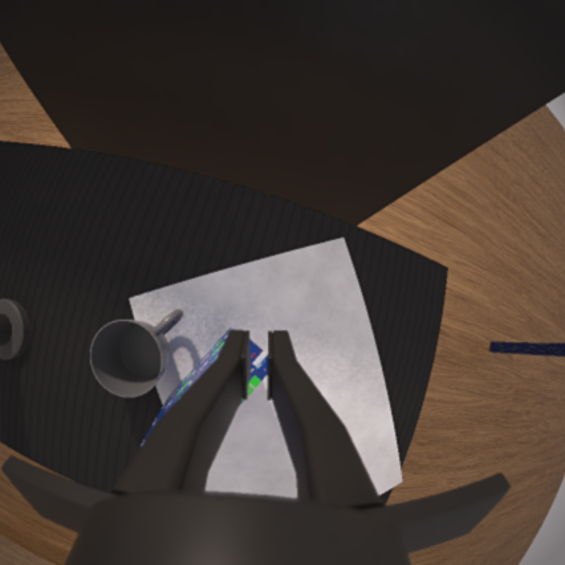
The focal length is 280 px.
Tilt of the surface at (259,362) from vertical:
90 deg
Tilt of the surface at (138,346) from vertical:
90 deg
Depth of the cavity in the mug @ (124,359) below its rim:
0.083 meters
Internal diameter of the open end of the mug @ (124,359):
0.079 meters
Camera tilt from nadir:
16 deg
